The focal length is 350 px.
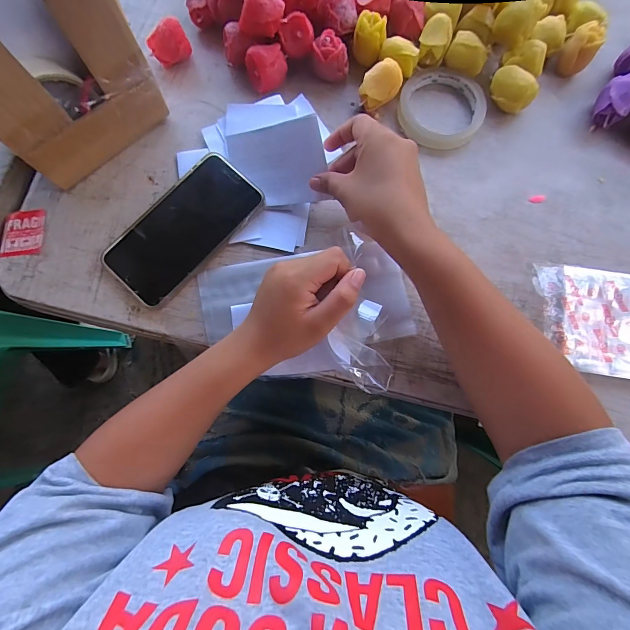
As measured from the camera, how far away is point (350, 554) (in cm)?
23.5

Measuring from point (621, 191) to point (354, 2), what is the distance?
1.129ft

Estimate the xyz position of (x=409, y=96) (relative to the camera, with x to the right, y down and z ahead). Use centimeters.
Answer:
(10.4, -23.9, 38.3)

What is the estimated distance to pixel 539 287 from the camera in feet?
1.11

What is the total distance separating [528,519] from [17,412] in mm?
1201

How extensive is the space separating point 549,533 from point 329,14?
1.602 ft

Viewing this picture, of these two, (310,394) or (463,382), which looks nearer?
(463,382)

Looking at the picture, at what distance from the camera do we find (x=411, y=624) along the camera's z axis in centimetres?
18.5

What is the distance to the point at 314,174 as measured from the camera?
330 millimetres

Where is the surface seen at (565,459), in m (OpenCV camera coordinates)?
(0.170, 0.098, 0.236)

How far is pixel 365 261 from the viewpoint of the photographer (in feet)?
1.15

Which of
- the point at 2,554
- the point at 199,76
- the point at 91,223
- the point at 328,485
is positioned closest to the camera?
the point at 2,554

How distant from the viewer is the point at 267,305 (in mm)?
277

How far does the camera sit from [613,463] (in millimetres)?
226

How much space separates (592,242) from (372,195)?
25.6 cm

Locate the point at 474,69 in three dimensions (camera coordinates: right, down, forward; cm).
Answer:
(17.1, -26.3, 37.7)

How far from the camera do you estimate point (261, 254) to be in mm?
348

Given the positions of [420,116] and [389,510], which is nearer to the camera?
[389,510]

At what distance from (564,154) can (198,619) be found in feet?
1.68

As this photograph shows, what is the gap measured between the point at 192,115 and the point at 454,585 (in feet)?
1.55

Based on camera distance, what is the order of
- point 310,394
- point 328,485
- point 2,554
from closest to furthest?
point 2,554 → point 328,485 → point 310,394

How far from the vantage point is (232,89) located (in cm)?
39.1

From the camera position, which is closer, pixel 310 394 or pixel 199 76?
pixel 199 76
